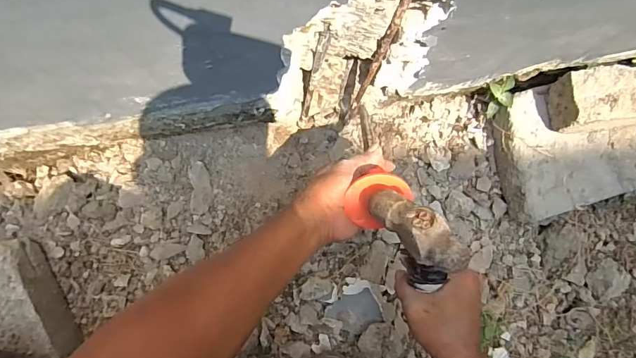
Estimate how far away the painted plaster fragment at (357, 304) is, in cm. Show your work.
Endpoints: (366, 281), (333, 323)
True span ≈ 8.1 cm
Apparent span = sqrt((366 - 333)^2 + (323 - 281)^2) = 53 px
Focal length ≈ 400 px
Distance from the camera = focal length * true span / apparent span = 400 * 8.1 / 53 = 61.1 cm
